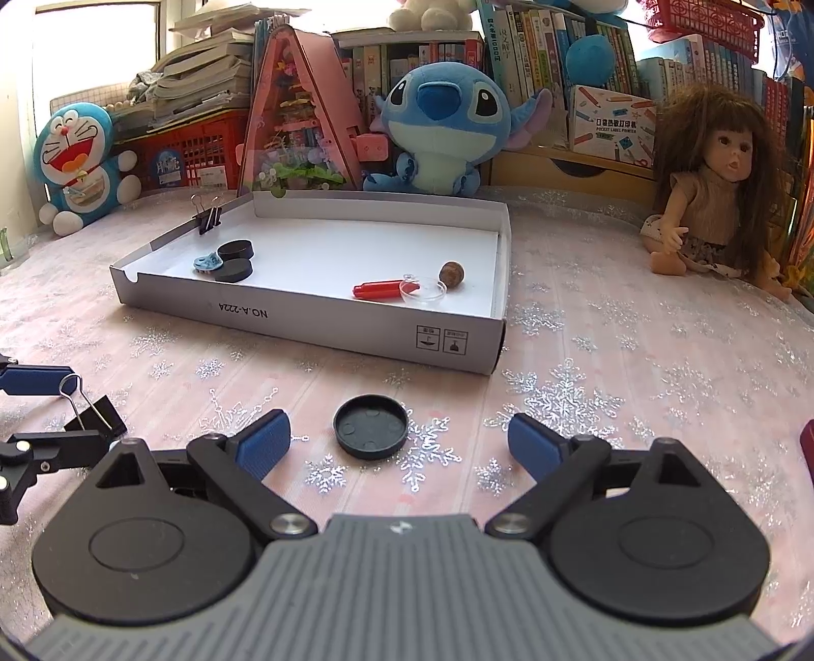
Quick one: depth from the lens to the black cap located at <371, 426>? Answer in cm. 16.9 centimeters
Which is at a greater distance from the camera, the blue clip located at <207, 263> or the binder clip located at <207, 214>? The binder clip
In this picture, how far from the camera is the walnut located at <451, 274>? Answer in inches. 10.9 inches
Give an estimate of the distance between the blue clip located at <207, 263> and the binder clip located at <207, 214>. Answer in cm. 9.3 centimeters
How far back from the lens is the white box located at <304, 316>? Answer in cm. 21.0 centimeters
